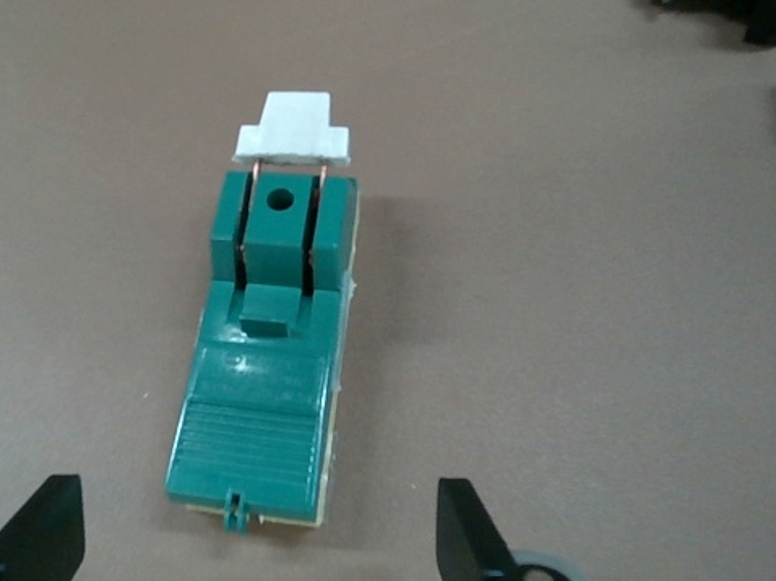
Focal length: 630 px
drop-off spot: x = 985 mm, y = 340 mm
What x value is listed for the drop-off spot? The x value listed for the drop-off spot is 985 mm.
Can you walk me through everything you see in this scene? A green knife switch with a white handle lies on a plain brownish-grey surface, left of centre. Two dark gripper fingers poke in at the bottom edge, with part of a pale rounded shape beside the right one. Part of a black object shows in the top right corner.
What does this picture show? It shows a green electrical switch with a white handle lying on a plain brownish-grey surface, with dark gripper fingers at the bottom edge.
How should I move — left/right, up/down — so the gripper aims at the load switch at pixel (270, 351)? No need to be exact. 0.00 m to the right and 0.04 m up should do it.
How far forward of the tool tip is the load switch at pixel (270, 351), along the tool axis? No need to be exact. 0.03 m ahead.
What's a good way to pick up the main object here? Grip its body by the long sides.
